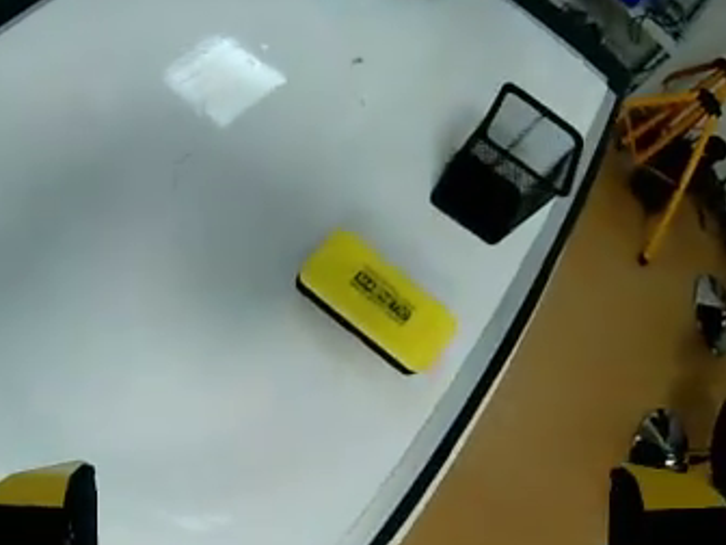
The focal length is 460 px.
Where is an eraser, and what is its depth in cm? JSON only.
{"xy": [374, 303], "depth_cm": 30.6}
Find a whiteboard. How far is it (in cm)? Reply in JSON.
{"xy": [83, 221], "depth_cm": 29.6}
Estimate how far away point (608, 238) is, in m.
1.54
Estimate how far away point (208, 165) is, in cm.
33.9
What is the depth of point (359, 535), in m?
0.27
